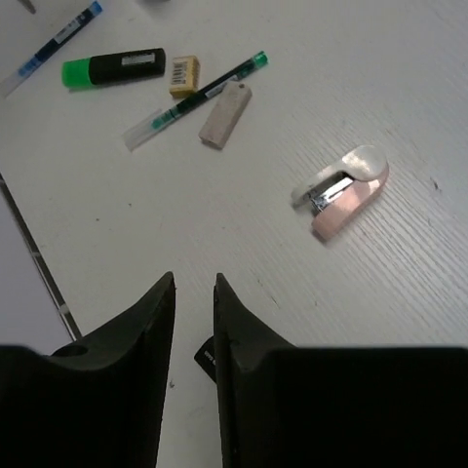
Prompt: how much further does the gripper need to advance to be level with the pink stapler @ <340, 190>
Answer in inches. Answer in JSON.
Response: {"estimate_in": 4.4}

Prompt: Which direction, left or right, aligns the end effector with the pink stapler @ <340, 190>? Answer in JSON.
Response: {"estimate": "right"}

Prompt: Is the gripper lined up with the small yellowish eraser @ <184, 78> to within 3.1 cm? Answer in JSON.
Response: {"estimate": false}

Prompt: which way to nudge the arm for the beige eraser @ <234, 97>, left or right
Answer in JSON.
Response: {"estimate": "right"}

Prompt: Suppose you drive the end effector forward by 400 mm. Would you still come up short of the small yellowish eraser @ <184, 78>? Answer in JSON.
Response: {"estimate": false}

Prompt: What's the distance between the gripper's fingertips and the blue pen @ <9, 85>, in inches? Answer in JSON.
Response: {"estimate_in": 15.2}

